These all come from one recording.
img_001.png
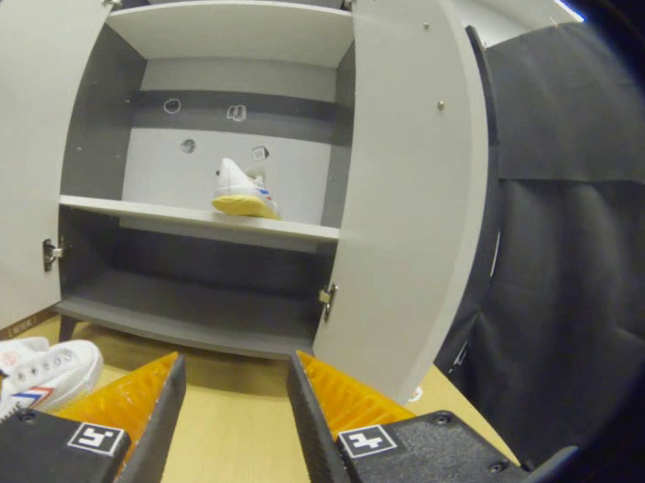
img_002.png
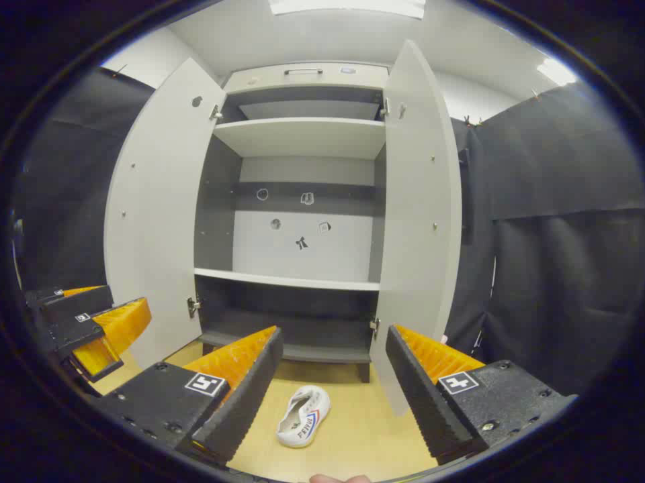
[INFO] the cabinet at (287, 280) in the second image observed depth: 0.443 m
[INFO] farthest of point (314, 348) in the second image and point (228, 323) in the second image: Point (228, 323) in the second image
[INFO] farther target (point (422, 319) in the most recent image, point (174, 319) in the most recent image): Point (174, 319) in the most recent image
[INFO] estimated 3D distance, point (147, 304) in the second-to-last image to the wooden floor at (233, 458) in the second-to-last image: 0.332 m
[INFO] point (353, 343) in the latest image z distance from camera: 0.501 m
